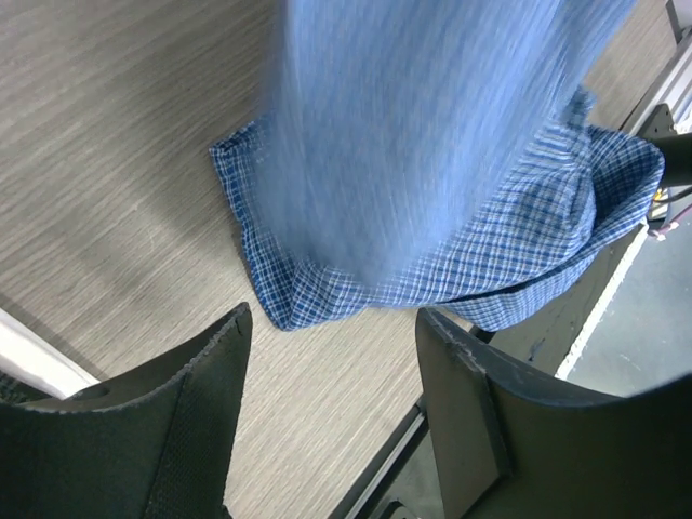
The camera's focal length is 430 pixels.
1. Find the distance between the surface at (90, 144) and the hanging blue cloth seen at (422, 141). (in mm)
194mm
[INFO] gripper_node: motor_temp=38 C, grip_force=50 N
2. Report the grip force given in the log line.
The grip force is 50 N.
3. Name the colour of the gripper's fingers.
Black or dark grey
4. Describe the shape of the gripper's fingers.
They are wedge-shaped, narrowing towards their tips.
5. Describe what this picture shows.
A robot gripper's dark fingers point towards a blue and white checked cloth on a wood-grain table, with a blurred blue part of fabric close to the camera.
